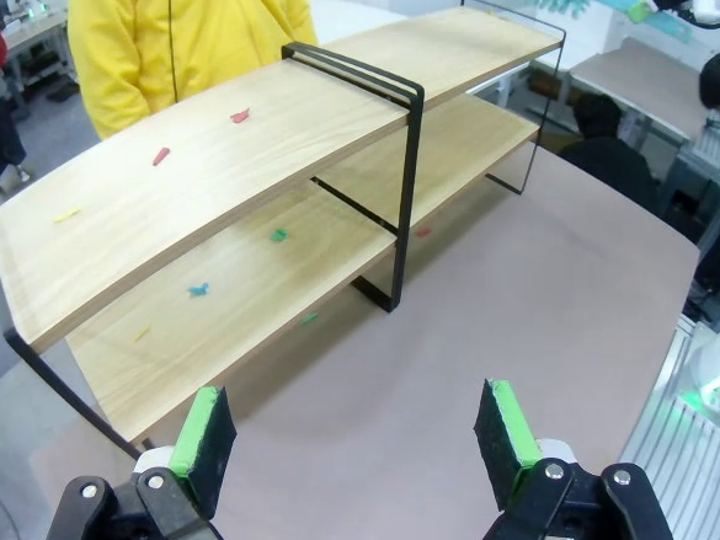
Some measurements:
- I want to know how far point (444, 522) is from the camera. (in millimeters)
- Approximately 498 millimeters.
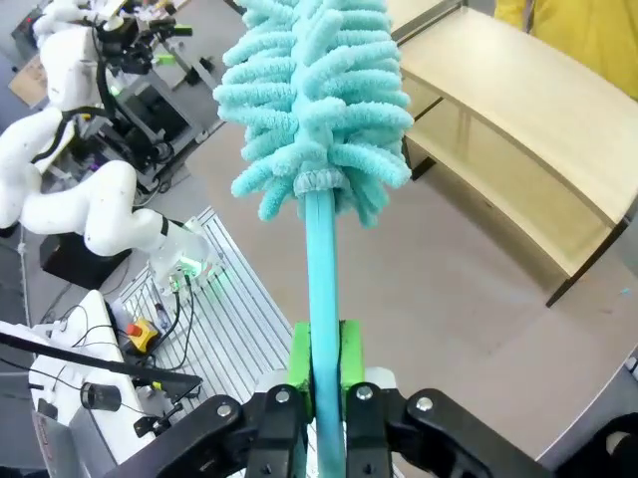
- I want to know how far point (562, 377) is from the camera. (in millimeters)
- Approximately 520 millimeters.
